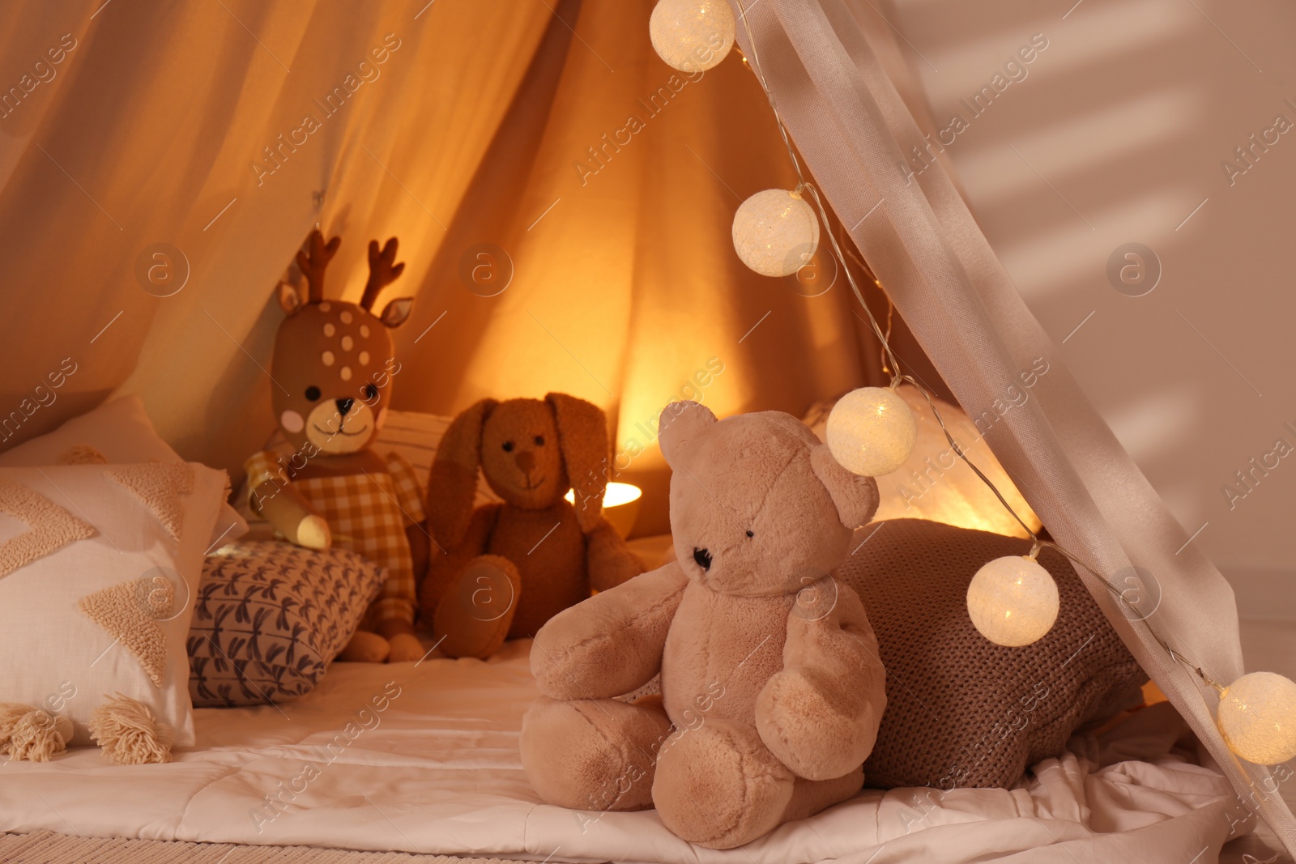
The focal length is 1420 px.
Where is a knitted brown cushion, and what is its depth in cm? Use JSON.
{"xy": [969, 673], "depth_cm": 116.0}
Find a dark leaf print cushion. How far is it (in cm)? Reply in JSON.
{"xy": [274, 621], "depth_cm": 132.6}
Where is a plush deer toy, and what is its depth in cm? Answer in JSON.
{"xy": [340, 440], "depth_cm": 165.2}
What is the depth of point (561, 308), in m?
2.009
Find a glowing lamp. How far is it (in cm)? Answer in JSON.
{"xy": [871, 432], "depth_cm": 93.7}
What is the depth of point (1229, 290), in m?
1.381
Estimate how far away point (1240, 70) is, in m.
1.310
